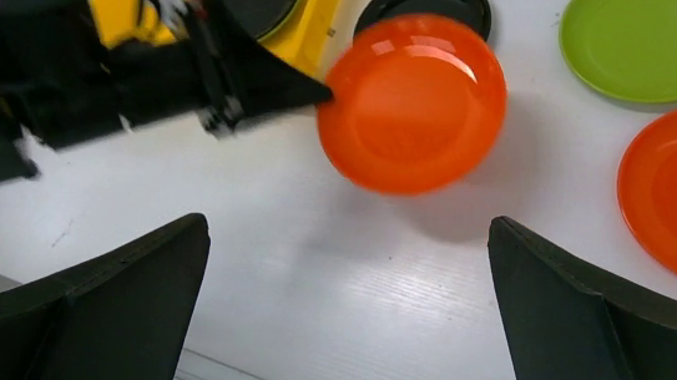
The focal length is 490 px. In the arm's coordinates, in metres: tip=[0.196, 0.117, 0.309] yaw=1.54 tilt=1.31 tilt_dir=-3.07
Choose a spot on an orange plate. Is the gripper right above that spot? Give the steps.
Orange plate: at (413, 117)
Where the gripper would land: (490, 324)
Gap right in the image ≈ -0.032 m
Gap up in the image ≈ 0.147 m
Image right, in the arm's axes = (cos(yaw), sin(yaw)) = (cos(1.54), sin(1.54)) = (0.031, 1.000)
Image up, in the arm's axes = (-sin(yaw), cos(yaw)) = (-1.000, 0.031)
Move = gap right × image right + gap up × image up = -0.032 × (0.031, 1.000) + 0.147 × (-1.000, 0.031) = (-0.148, -0.027) m
Target = tip + move = (0.196, 0.117) + (-0.148, -0.027) = (0.048, 0.090) m
Distance to move = √((-0.148)² + (-0.027)²) = 0.150 m
Lined up (within 0.02 m)? 0.150 ≥ 0.02, so no
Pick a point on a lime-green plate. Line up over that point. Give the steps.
Lime-green plate: at (657, 30)
Where the gripper would land: (490, 324)
Gap right in the image ≈ 0.175 m
Gap up in the image ≈ 0.251 m
Image right, in the arm's axes = (cos(yaw), sin(yaw)) = (cos(1.54), sin(1.54)) = (0.031, 1.000)
Image up, in the arm's axes = (-sin(yaw), cos(yaw)) = (-1.000, 0.031)
Move = gap right × image right + gap up × image up = 0.175 × (0.031, 1.000) + 0.251 × (-1.000, 0.031) = (-0.246, 0.183) m
Target = tip + move = (0.196, 0.117) + (-0.246, 0.183) = (-0.050, 0.300) m
Distance to move = √((-0.246)² + 0.183²) = 0.307 m
Lined up before the move (within 0.02 m)? 0.307 ≥ 0.02, so no
